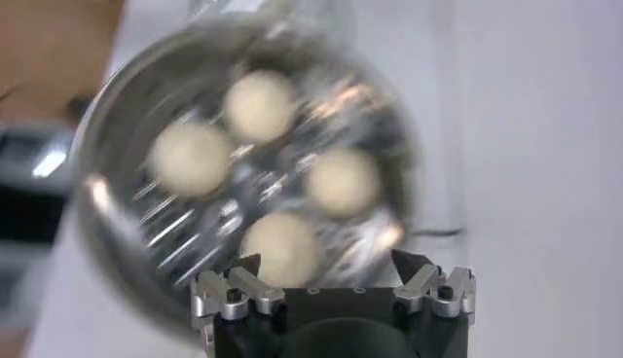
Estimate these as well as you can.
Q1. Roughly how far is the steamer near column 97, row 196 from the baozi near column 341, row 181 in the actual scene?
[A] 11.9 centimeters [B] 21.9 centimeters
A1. B

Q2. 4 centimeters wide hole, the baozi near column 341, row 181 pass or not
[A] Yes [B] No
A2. B

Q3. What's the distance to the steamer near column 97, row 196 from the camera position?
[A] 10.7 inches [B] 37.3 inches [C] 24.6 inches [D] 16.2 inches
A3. A

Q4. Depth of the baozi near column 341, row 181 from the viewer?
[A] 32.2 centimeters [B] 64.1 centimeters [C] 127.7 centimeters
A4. A

